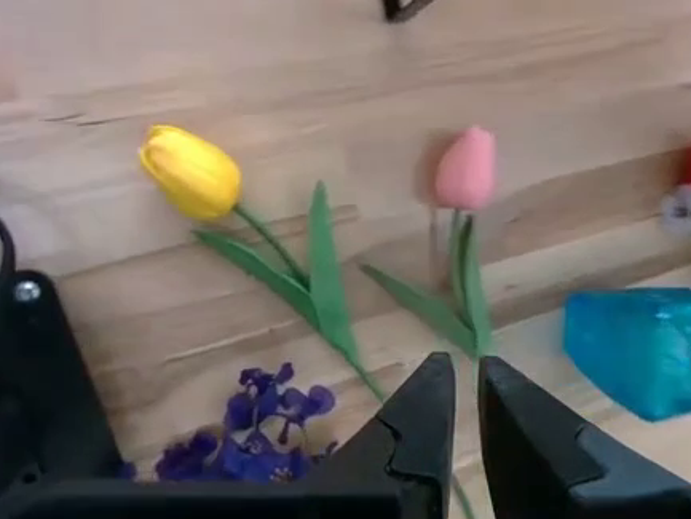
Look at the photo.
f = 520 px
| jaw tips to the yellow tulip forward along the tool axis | 13.6 cm |
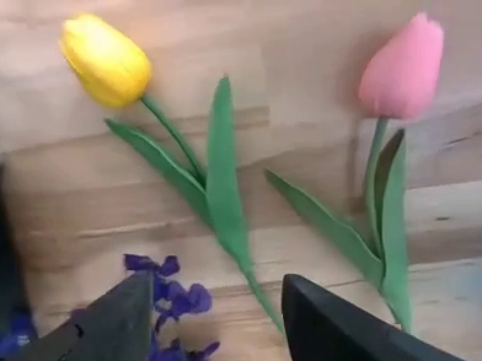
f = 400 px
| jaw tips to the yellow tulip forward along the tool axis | 10.2 cm |
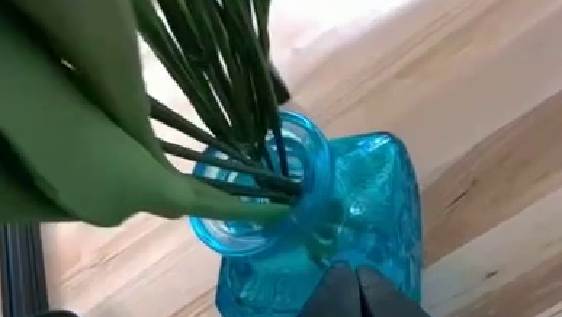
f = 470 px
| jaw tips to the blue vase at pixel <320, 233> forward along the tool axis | 3.7 cm |
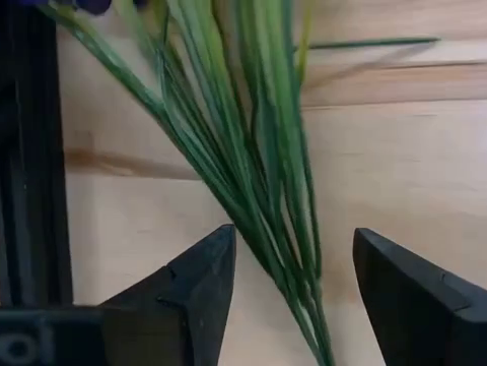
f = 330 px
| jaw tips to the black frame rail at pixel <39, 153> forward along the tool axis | 3.9 cm |
